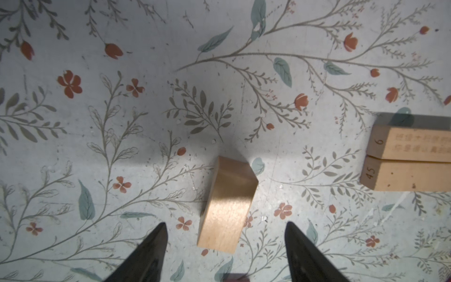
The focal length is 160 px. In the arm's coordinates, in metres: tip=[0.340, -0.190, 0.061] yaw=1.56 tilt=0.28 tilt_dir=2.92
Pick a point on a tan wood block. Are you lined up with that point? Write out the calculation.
Tan wood block: pixel (228, 205)
Spot straight below the gripper: (222, 211)
Gap right in the image ≈ 0.004 m
Gap up in the image ≈ 0.004 m
Image right, in the arm's axes = (cos(yaw), sin(yaw)) = (cos(1.56), sin(1.56)) = (0.011, 1.000)
Image up, in the arm's axes = (-sin(yaw), cos(yaw)) = (-1.000, 0.011)
Move = gap right × image right + gap up × image up = 0.004 × (0.011, 1.000) + 0.004 × (-1.000, 0.011) = (-0.004, 0.004) m
Target = tip + move = (0.340, -0.190) + (-0.004, 0.004) = (0.336, -0.186) m
Distance to move = √((-0.004)² + 0.004²) = 0.006 m
Lined up (within 0.02 m)? 0.006 < 0.02, so yes
